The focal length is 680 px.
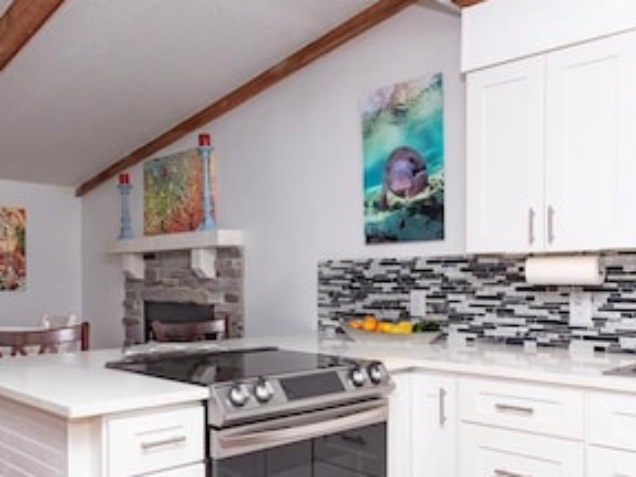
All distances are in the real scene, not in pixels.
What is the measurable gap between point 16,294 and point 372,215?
11.9ft

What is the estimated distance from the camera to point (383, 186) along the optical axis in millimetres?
3596

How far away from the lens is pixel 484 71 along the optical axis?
110 inches

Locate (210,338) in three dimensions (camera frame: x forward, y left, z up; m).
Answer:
(3.74, 0.60, -0.57)

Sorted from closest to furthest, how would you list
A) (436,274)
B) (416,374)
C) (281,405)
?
1. (281,405)
2. (416,374)
3. (436,274)

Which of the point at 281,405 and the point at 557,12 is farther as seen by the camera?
the point at 557,12

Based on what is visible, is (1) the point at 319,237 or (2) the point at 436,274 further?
(1) the point at 319,237

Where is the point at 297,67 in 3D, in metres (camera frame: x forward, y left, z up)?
(4.11, 0.13, 0.98)

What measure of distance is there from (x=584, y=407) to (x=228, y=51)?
2840 millimetres

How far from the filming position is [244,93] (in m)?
4.44

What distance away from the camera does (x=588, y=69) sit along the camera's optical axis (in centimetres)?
250

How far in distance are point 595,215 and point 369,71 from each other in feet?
5.50

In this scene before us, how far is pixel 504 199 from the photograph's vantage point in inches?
106

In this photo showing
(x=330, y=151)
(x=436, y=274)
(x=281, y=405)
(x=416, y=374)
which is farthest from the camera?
(x=330, y=151)

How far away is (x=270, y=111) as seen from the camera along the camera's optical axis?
14.1 ft

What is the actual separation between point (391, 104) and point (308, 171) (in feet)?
2.25

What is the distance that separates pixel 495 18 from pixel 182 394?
6.31 feet

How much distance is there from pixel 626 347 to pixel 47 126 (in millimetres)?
3945

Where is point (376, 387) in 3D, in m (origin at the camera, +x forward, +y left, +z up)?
(2.28, -0.20, -0.51)

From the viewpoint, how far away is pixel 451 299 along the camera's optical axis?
3.25 m

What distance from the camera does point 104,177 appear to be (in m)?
5.81

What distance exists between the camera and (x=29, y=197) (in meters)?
5.88
